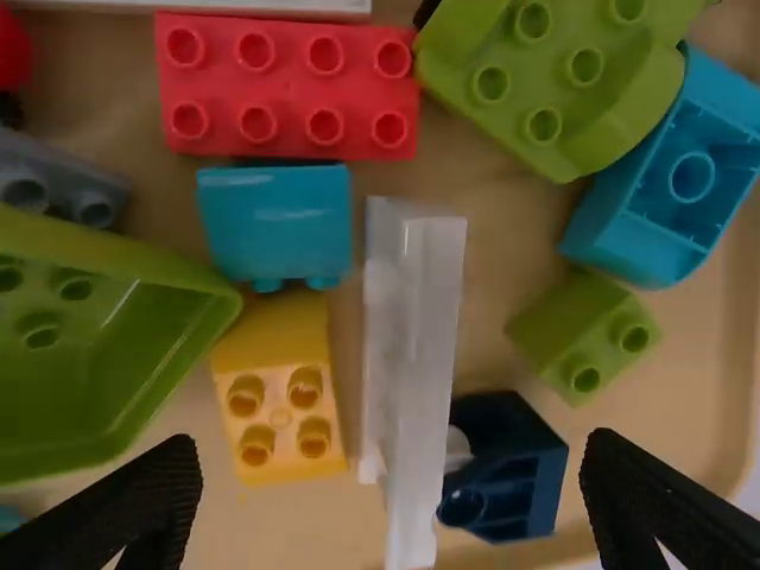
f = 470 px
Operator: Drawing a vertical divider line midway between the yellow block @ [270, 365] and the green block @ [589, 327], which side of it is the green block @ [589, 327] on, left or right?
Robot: Right.
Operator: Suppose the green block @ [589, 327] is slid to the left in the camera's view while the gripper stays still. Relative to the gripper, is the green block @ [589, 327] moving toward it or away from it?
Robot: Toward it.
